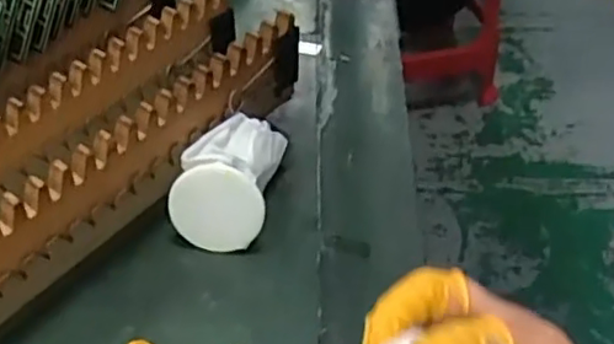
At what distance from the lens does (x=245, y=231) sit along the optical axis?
41.9 cm

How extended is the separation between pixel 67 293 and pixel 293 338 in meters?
0.123

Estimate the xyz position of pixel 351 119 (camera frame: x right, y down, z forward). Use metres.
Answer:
(0.031, -0.037, 0.534)

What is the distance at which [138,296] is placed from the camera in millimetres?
399

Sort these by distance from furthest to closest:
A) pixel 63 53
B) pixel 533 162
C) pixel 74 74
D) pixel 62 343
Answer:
pixel 533 162 > pixel 63 53 > pixel 74 74 > pixel 62 343

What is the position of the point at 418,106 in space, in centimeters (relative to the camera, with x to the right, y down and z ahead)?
(24.9, -14.7, 169.4)

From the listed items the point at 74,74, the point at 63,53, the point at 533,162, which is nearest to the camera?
the point at 74,74

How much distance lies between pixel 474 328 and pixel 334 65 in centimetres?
30.3

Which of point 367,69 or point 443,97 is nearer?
point 367,69

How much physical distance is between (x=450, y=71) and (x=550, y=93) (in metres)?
0.273

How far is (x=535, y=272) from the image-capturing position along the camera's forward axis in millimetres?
1371

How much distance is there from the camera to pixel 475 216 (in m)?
1.476

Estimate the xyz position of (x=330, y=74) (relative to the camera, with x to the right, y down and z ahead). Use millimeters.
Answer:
(17, -71, 551)

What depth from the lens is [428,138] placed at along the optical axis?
63.96 inches

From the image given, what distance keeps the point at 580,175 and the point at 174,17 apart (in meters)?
1.285

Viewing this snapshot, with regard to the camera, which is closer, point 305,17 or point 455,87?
point 305,17

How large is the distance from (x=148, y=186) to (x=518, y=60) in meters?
1.550

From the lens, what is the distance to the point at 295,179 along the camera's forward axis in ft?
1.524

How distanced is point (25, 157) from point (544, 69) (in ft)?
5.223

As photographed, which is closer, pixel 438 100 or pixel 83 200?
pixel 83 200

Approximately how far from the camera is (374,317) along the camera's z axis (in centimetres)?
30.3

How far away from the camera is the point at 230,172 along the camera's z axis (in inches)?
15.93

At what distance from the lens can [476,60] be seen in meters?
1.629
